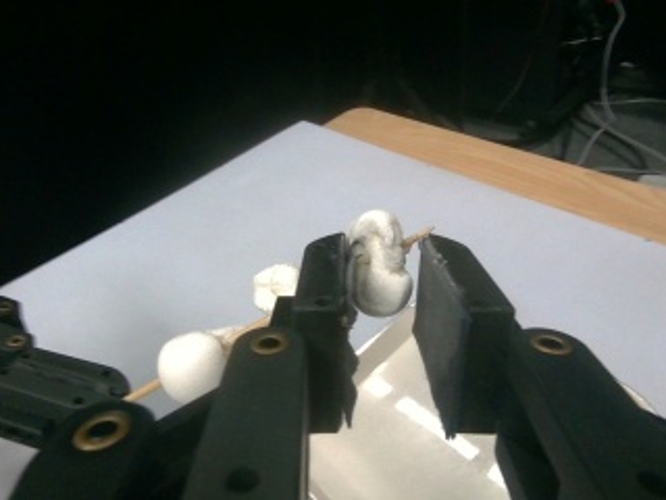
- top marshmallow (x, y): x=377, y=263
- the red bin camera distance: Not in the image.
